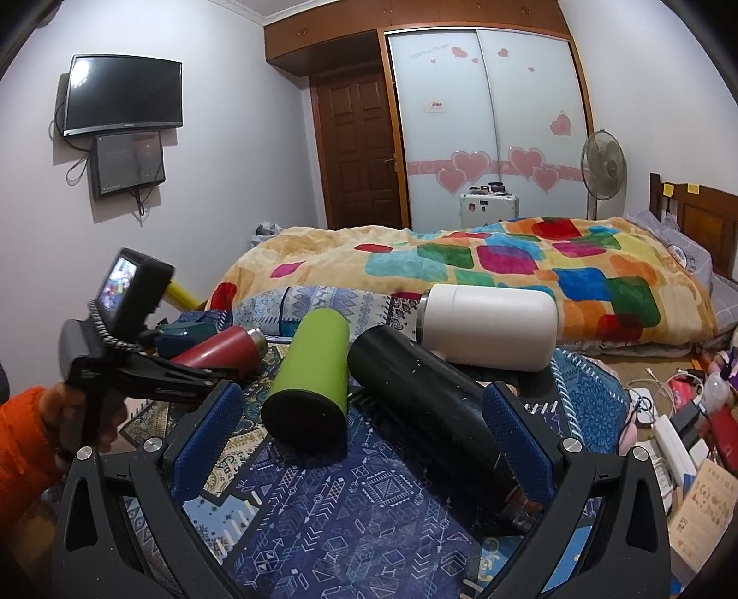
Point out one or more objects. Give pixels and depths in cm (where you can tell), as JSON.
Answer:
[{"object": "green cup", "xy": [308, 383], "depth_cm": 19.4}, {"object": "red cup", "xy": [221, 350], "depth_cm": 29.1}, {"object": "power strip", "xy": [673, 438]}, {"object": "colourful blanket", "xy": [461, 267], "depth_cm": 63.4}, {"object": "white cup", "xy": [489, 325], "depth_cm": 23.9}, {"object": "black cup", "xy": [429, 406], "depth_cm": 17.1}]

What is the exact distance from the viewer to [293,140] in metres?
2.304

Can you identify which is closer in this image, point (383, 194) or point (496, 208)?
point (496, 208)

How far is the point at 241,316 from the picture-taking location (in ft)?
2.184

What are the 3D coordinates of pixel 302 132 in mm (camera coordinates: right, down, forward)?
(-584, -1740, 2455)

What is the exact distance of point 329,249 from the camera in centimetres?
80.8

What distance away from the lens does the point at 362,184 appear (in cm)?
262.0

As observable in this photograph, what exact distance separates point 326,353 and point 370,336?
0.135ft

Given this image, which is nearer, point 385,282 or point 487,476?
point 487,476

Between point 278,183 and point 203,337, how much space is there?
2165 mm

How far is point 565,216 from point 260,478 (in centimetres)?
228.8

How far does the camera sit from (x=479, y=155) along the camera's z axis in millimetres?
1696

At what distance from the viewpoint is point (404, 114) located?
1726 millimetres

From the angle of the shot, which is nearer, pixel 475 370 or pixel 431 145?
pixel 475 370

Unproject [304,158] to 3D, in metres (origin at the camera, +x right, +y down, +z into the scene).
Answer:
(-0.559, -1.452, 2.518)

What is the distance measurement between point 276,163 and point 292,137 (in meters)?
0.439

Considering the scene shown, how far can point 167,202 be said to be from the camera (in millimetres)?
1164

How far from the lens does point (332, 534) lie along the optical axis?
0.136 meters
